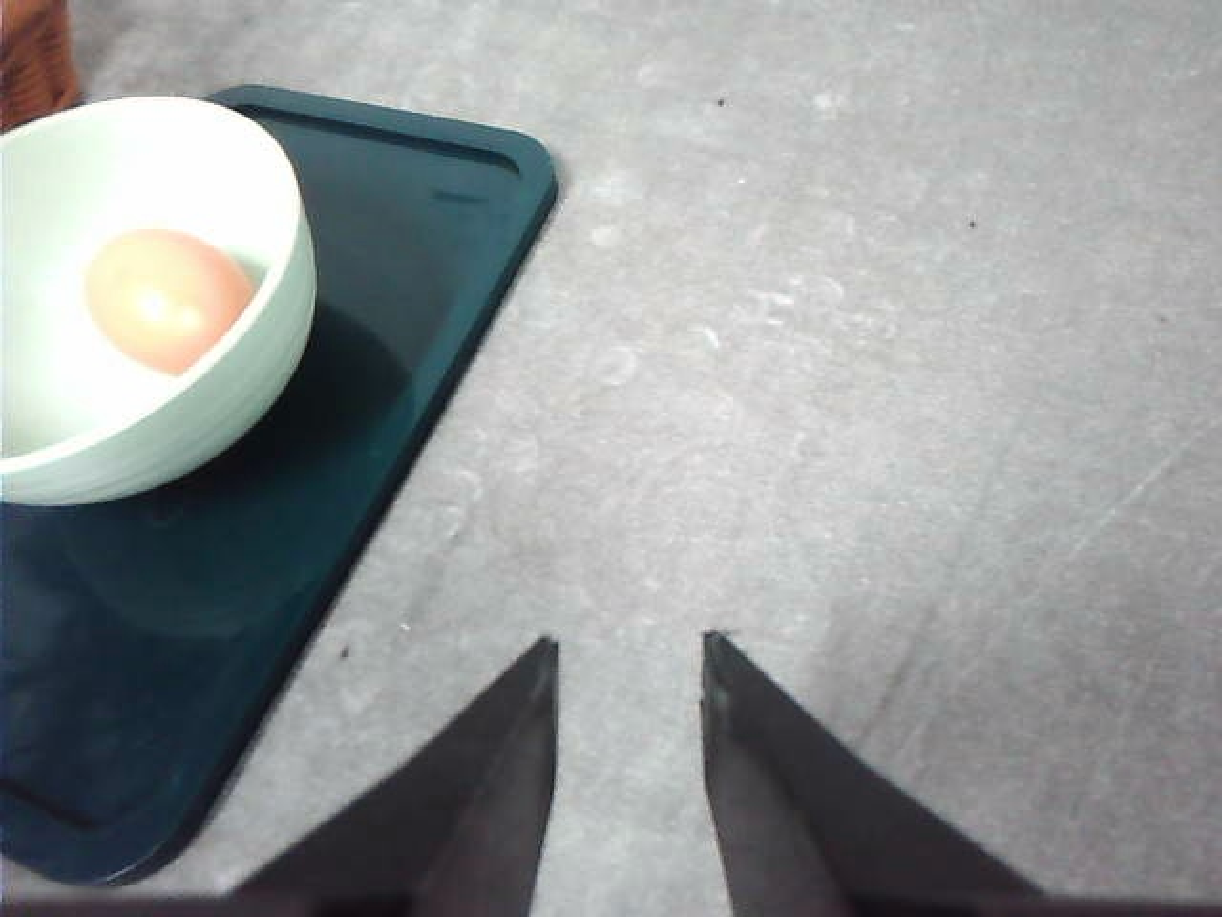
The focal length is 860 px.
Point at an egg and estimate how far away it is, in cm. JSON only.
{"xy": [167, 295], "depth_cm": 24.2}
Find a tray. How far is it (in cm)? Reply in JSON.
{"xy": [163, 610], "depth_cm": 24.3}
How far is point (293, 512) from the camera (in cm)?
25.5
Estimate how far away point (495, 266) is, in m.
0.289
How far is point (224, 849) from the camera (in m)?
0.214
